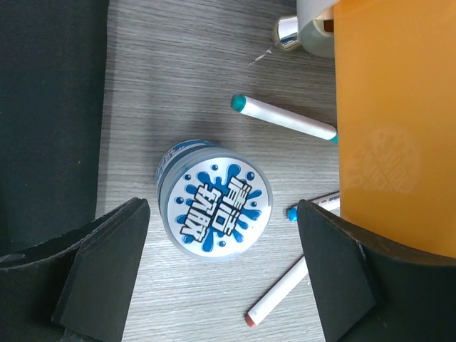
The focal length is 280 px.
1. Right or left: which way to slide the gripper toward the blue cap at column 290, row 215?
Right.
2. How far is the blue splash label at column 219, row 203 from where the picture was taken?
Roughly 15.0 cm.
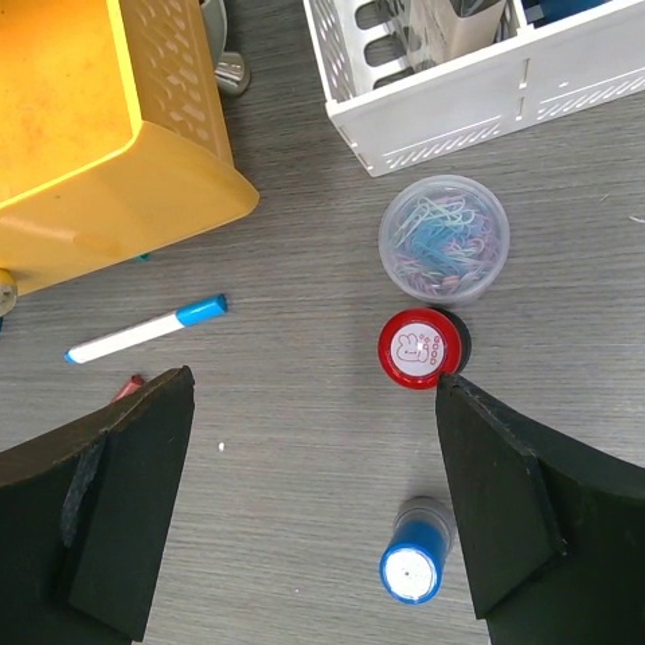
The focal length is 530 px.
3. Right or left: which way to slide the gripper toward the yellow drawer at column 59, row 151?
Left.
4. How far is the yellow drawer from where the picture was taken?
Roughly 25.0 cm.
